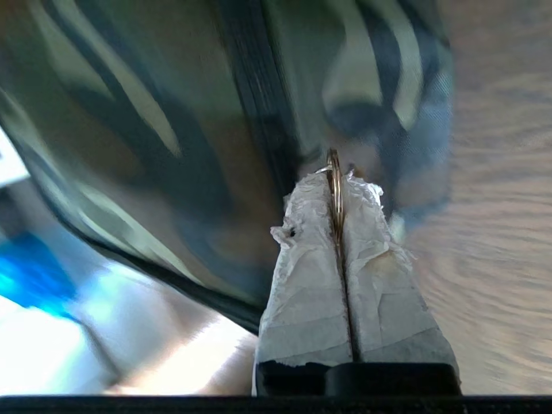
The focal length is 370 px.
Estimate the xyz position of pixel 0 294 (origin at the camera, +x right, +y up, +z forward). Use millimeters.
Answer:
(-1113, -357, 1565)

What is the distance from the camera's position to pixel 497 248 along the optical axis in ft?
0.844

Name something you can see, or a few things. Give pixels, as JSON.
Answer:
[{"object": "small metal ring", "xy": [334, 178]}]

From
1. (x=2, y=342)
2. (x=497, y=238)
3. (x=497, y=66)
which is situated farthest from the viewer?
(x=2, y=342)

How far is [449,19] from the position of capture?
0.218 metres

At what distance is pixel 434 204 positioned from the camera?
10.92 inches

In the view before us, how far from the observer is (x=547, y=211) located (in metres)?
0.223

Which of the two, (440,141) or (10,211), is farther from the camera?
(10,211)

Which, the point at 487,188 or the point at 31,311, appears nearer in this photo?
the point at 487,188

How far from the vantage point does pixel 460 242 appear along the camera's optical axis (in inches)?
10.91

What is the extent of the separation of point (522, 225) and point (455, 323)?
0.384ft

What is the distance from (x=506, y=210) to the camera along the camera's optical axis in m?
0.242

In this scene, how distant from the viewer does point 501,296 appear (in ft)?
0.888

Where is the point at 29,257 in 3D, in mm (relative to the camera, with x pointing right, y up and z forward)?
(-1037, -213, 1623)

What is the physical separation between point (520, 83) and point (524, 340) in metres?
0.196

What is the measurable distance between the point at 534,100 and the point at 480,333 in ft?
0.639

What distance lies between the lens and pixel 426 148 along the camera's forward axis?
247mm

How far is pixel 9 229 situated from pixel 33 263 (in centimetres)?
16.8
